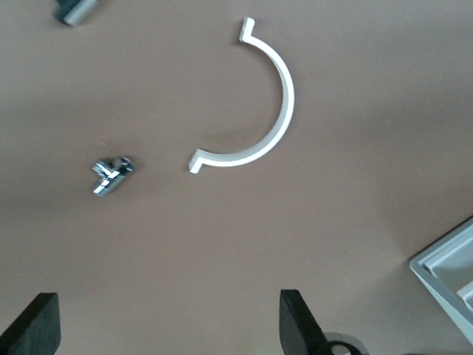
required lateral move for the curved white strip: right
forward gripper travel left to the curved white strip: 308 mm
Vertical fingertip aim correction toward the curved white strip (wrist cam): up
